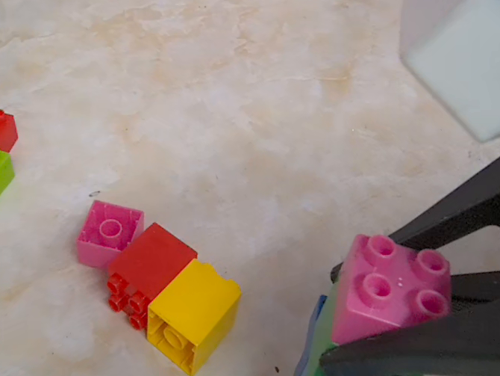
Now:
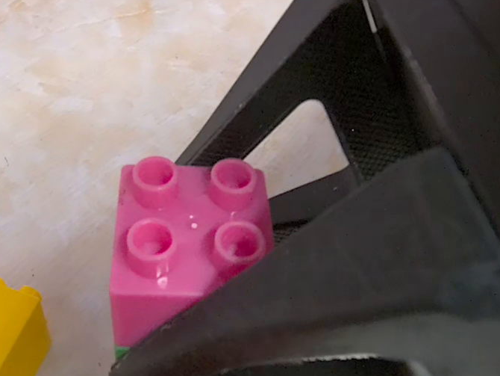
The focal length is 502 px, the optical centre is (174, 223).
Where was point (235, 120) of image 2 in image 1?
[438, 225]
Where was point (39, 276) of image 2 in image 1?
[230, 274]
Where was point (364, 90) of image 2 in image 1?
out of view
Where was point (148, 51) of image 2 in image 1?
[343, 115]
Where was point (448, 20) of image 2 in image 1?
out of view
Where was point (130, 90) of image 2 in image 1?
[322, 146]
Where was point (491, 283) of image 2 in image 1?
out of view
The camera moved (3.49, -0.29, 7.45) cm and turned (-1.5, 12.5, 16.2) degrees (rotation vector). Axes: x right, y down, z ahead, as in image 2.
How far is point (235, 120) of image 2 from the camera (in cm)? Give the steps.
In image 1: (438, 225)
Lens distortion: small, but non-square pixels can throw off triangulation
Estimated depth ≈ 11.0 cm
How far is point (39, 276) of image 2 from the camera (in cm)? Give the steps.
In image 1: (230, 274)
Lens distortion: small
Without the rotation = (230, 274) rotated by (1.5, -12.5, -16.2) degrees = (132, 259)
Disparity in x = 132 − 39 = 93 px
Pixels from centre = 132 − 174 = -42 px
Depth = (focal length × move right − pixels from centre × move ahead) ÷ disparity = (502 × 3.49 − (-42) × 7.45) ÷ 93 = (1751.98 − (-312.9)) ÷ 93 = 2064.88 ÷ 93 = 22.2 cm
